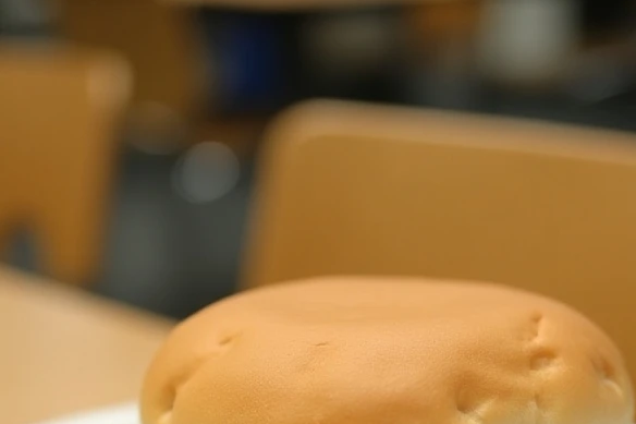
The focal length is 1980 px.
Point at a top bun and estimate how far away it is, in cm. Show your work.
Position in the image: (388, 384)
Edges: (144, 384), (628, 384)
Size in the image = 628 - 144 = 484 px
Real size ≈ 10.2 cm
Distance from the camera = focal length × real size / size in the image = 1980 × 10.2 / 484 = 41.7 cm
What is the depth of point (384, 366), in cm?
40.8
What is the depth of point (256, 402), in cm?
41.2
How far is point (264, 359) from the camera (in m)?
0.418
